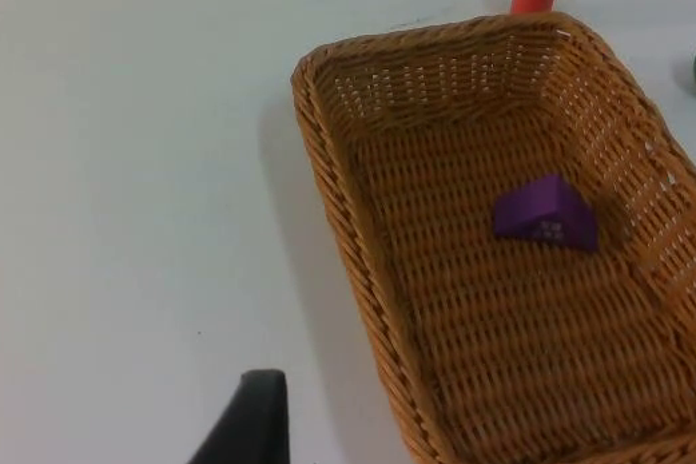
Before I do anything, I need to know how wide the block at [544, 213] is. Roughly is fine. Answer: Roughly 0.04 meters.
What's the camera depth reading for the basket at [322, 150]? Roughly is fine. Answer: I'd say 0.47 meters.
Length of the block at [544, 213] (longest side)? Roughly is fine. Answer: Looks like 0.06 meters.
